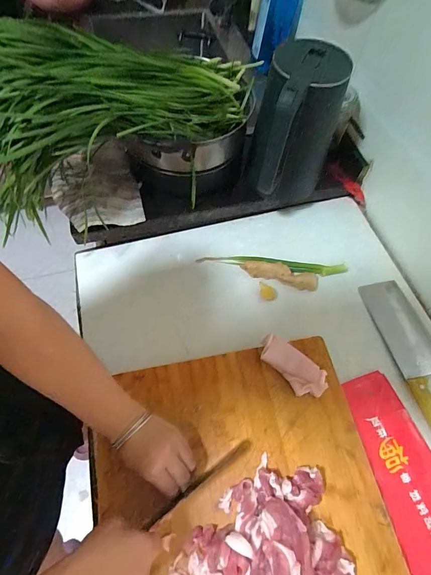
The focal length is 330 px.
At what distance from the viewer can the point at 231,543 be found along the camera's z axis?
0.378 m

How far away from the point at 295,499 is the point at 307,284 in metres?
0.338

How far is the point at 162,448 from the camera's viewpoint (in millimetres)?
397

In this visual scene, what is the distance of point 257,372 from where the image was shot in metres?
0.511

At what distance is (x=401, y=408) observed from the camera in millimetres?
508

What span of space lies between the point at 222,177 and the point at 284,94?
0.539 ft

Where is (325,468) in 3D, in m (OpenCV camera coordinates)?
(0.151, 0.247, 0.444)

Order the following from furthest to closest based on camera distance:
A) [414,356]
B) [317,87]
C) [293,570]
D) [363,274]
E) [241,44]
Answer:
[241,44] > [363,274] > [414,356] > [317,87] > [293,570]

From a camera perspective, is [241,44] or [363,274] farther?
[241,44]

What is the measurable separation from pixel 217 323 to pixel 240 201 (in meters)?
0.237

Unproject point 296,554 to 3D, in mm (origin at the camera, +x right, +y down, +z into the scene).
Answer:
(91, 300, 366)

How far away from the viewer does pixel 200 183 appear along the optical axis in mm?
591

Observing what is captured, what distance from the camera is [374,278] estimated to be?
61.6 cm

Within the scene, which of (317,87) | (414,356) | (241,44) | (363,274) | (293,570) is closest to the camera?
(293,570)

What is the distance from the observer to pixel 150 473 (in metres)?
0.382

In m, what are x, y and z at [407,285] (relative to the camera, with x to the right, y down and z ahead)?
(0.369, -0.004, 0.624)

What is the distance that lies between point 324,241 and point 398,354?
244mm

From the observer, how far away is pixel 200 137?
53.8 cm

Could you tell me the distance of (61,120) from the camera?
42.4 cm

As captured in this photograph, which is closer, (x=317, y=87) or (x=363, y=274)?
(x=317, y=87)

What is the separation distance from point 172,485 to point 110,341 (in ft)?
0.848

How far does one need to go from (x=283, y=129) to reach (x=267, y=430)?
1.547 ft
